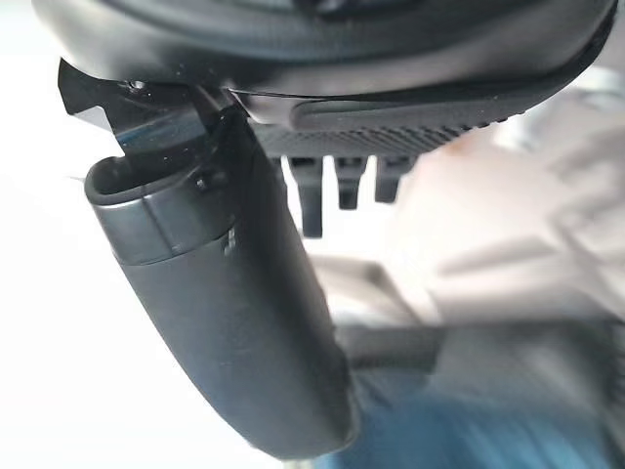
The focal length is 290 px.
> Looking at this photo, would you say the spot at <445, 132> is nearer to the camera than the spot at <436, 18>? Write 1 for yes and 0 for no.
0
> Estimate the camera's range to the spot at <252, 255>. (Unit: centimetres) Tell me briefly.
Depth: 6.5 cm.
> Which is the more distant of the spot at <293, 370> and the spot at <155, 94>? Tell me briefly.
The spot at <293, 370> is farther.
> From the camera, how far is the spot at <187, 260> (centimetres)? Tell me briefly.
Approximately 5.9 cm.
